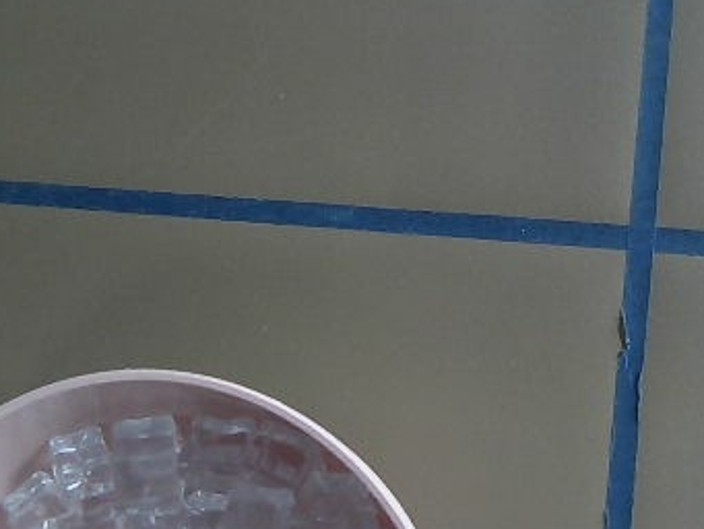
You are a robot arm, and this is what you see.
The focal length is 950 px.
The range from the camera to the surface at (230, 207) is 0.409 m.
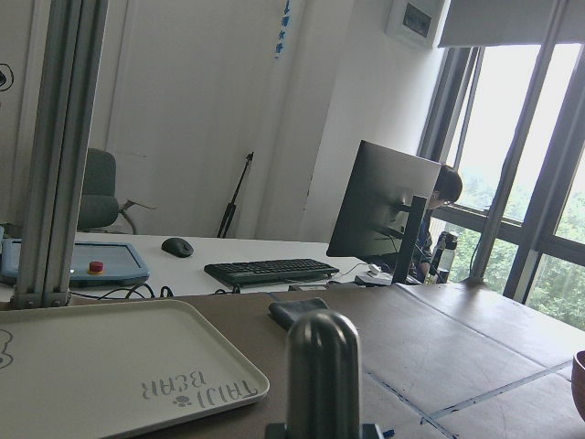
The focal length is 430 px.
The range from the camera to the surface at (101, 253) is 1.082 m.
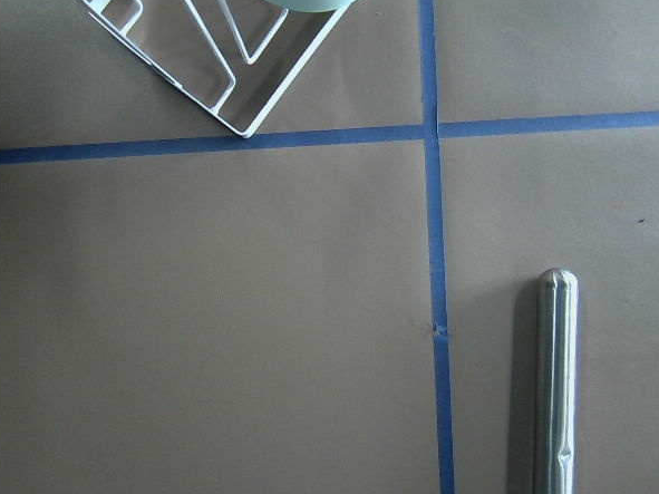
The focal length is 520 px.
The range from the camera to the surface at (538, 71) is 0.341 m.
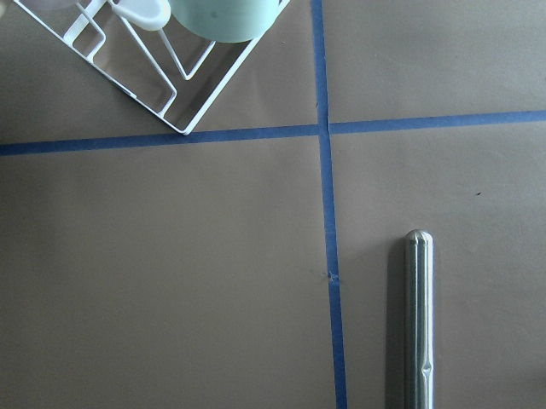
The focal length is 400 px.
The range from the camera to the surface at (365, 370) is 0.355 m.
